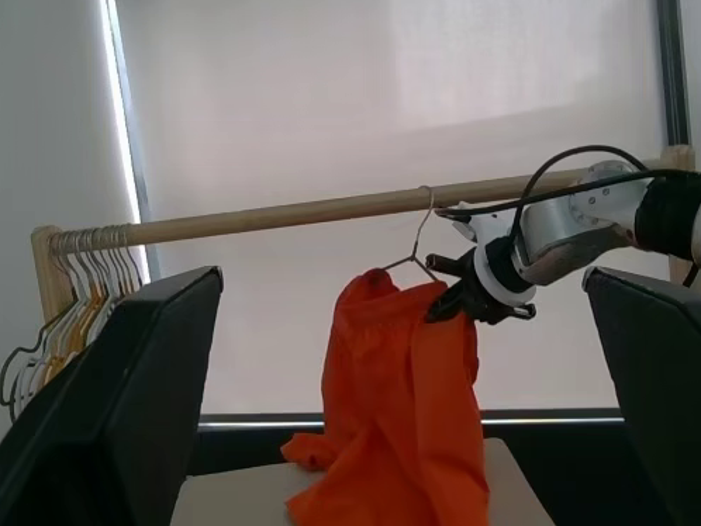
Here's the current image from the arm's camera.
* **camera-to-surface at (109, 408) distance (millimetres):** 65
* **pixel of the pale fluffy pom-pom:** Not in the image.
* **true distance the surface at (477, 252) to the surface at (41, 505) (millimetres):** 485
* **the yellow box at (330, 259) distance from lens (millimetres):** Yellow box not visible.
